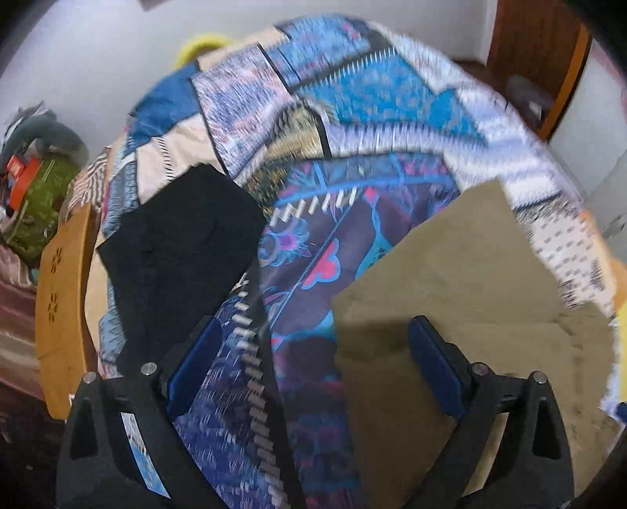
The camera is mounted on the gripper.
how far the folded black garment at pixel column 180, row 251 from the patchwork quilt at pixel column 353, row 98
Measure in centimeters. 28.8 centimeters.
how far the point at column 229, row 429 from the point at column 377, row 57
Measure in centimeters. 56.6 centimeters.
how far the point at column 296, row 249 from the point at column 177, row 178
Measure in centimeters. 30.4 centimeters.
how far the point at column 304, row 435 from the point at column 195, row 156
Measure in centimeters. 43.1 centimeters.
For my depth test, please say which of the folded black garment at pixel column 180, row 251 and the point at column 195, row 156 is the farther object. The point at column 195, row 156.
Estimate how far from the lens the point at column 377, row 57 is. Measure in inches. 13.2 inches.
